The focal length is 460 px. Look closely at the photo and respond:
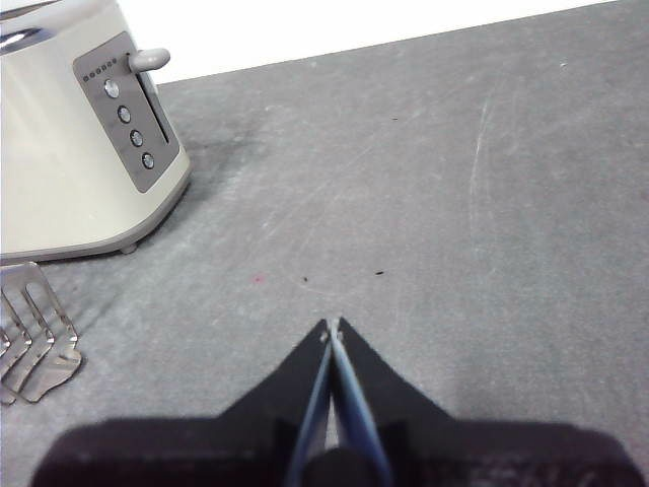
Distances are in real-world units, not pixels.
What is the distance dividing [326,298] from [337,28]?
1.852 feet

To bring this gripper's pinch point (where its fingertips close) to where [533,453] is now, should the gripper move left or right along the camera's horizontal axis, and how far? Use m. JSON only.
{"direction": "right", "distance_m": 0.022}

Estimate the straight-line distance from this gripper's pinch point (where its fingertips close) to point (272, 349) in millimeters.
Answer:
161

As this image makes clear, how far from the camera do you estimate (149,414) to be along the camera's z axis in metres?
0.26

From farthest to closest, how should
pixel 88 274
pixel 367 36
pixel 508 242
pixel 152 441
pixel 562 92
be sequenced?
pixel 367 36, pixel 562 92, pixel 88 274, pixel 508 242, pixel 152 441

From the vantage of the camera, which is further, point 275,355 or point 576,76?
point 576,76

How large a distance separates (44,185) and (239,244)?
147 mm

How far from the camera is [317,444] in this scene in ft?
0.33

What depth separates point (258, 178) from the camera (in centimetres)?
45.3

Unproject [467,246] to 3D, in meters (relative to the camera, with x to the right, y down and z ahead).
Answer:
(0.092, 0.003, 0.310)

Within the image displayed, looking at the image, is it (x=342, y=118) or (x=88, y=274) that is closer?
(x=88, y=274)

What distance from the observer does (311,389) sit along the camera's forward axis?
0.09m

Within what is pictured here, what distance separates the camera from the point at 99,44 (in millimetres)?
340

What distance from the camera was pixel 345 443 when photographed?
0.11m

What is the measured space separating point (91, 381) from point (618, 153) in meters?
0.41

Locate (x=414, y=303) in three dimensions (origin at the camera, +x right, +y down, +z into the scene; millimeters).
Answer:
(50, 38, 280)

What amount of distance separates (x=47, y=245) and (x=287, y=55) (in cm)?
51.8

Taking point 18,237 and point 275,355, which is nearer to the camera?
point 275,355

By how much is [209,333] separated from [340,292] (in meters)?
0.09

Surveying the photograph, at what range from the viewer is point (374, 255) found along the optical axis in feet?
1.06

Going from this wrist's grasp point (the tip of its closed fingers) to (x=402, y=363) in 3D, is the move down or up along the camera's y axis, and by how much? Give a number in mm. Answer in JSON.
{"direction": "down", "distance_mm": 37}

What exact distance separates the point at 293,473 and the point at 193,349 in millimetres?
233

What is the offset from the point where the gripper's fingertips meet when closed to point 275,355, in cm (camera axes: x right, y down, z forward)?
(-3.5, 3.8, 14.8)

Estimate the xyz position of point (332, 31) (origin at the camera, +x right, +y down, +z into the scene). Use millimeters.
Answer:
(-1, -333, 727)

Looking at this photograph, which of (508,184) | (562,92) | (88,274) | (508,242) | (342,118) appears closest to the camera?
(508,242)

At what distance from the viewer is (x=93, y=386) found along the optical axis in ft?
0.93

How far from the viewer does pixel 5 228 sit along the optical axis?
0.37 meters
